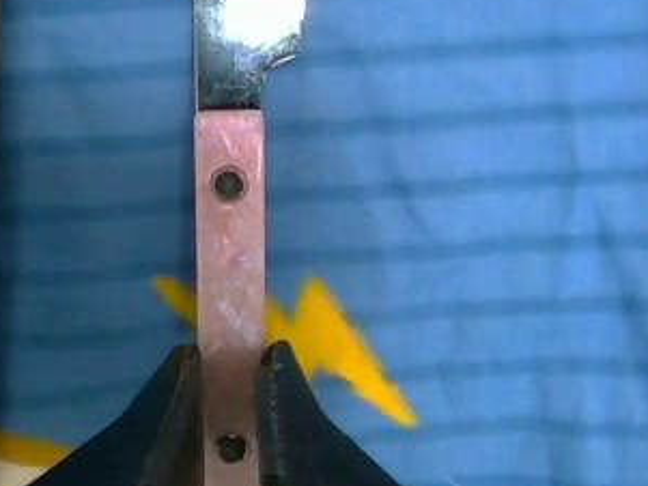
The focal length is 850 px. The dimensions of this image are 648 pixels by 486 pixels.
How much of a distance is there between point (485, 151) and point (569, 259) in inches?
0.97

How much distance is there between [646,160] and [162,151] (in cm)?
8.3

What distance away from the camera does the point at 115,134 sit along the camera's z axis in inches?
5.71

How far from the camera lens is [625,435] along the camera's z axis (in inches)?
6.22

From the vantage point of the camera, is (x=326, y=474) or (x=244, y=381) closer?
(x=326, y=474)

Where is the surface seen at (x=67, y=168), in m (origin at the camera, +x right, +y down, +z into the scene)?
(-0.045, -0.013, 0.146)

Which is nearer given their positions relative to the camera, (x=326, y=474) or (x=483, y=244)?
(x=326, y=474)

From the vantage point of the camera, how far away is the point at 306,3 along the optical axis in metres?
0.14

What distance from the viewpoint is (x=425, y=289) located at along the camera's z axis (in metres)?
0.15

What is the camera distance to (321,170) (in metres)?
0.15

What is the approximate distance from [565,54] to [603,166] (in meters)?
0.02

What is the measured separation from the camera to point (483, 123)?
14.8 cm

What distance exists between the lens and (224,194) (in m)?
0.14

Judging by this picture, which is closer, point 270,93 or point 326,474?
point 326,474

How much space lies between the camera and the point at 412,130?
148 millimetres

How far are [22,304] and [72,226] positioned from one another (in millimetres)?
17

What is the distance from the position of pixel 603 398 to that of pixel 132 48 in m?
0.10

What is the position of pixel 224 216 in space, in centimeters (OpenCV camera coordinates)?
(-1.6, -0.4, 14.0)

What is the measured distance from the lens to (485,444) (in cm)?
16.0

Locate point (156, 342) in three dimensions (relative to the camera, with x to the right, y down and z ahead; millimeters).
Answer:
(-31, 18, 154)

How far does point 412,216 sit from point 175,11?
0.05m
